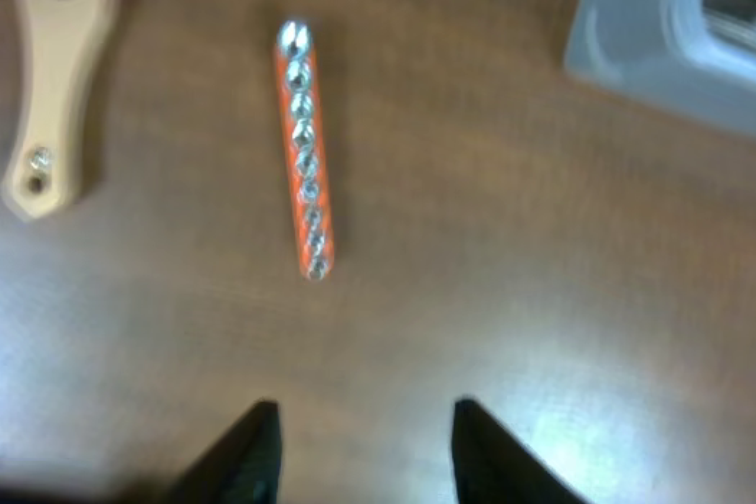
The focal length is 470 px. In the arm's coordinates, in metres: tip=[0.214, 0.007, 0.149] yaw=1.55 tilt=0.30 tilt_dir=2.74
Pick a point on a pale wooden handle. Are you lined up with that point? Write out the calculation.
Pale wooden handle: at (66, 23)
Where the gripper would land: (333, 266)
Gap right in the picture: about -0.118 m
Gap up in the picture: about 0.115 m
Picture right, in the arm's axes = (cos(yaw), sin(yaw)) = (cos(1.55), sin(1.55)) = (0.021, 1.000)
Picture up, in the arm's axes = (-sin(yaw), cos(yaw)) = (-1.000, 0.021)
Move = gap right * picture right + gap up * picture up = -0.118 * (0.021, 1.000) + 0.115 * (-1.000, 0.021) = (-0.117, -0.116) m
Target = tip + move = (0.214, 0.007) + (-0.117, -0.116) = (0.097, -0.109) m
Length of the move = sqrt((-0.117)^2 + (-0.116)^2) = 0.165 m
Lined up (within 0.02 m)? 0.165 >= 0.02, so no
